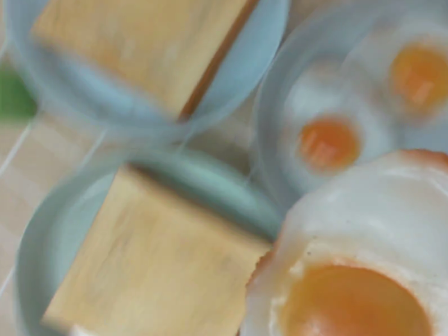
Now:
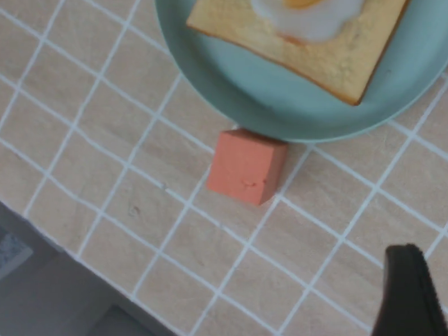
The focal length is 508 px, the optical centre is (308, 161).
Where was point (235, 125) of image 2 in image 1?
out of view
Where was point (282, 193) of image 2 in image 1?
out of view
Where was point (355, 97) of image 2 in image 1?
out of view
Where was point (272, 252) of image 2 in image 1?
out of view
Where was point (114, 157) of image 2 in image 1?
out of view
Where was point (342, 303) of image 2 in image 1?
out of view
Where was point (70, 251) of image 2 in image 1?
out of view
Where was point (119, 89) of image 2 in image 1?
out of view
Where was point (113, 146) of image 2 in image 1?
out of view
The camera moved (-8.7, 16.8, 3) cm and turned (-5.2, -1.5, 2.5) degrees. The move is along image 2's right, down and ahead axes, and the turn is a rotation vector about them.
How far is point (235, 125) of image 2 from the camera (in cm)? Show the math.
Same point in image 1: out of view, so can't triangulate
Depth by eye: about 32.7 cm
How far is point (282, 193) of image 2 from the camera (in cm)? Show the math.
Same point in image 1: out of view, so can't triangulate
Depth by eye: about 32.5 cm
